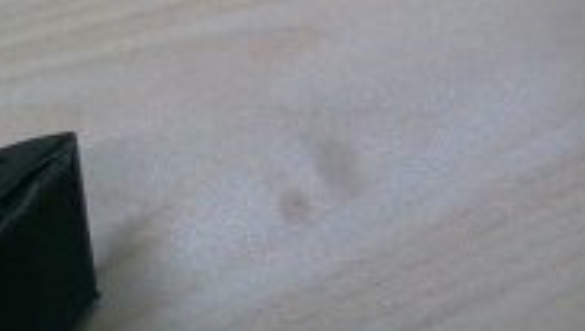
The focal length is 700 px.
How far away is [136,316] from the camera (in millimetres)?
99

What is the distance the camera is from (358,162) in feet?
0.34

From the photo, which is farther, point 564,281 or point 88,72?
point 88,72

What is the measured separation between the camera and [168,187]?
106 millimetres

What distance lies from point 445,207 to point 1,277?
5.8 centimetres

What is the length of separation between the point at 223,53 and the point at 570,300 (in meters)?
0.07

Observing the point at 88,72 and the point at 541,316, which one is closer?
the point at 541,316

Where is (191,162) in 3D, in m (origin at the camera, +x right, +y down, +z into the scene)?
(-0.015, -0.001, 0.107)

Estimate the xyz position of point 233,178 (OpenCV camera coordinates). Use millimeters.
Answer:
(-9, 2, 106)

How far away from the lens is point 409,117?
10.7 cm

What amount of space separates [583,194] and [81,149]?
0.249ft

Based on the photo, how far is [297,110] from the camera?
0.11 metres

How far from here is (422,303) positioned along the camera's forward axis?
9.6 centimetres

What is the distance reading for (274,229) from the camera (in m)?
0.10

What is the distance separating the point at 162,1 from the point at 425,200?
5.6 cm

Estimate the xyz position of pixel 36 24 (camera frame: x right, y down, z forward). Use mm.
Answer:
(-42, -24, 120)

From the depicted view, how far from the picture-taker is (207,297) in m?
0.10

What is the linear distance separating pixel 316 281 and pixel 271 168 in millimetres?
18

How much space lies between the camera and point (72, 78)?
115 millimetres
